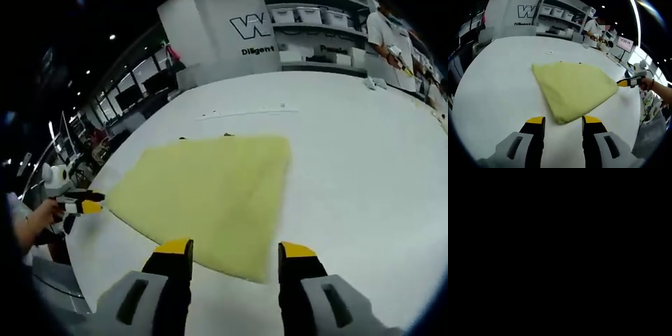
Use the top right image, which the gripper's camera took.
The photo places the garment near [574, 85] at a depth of 8.5 inches.
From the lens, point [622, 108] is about 8.4 inches away.
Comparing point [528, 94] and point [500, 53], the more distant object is point [500, 53].
